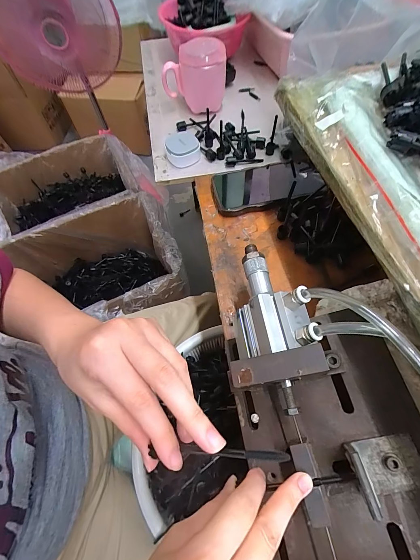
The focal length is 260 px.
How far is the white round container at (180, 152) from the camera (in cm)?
43.9
